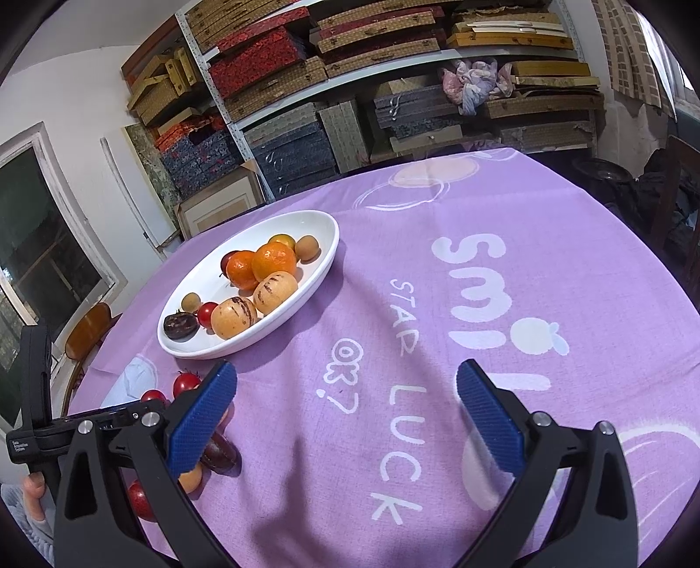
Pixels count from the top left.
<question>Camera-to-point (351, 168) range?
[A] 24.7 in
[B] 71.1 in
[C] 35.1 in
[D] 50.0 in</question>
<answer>D</answer>
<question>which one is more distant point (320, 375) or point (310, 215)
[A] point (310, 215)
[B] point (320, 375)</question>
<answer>A</answer>
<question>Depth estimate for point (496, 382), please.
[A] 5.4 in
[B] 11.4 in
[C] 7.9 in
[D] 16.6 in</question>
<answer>A</answer>
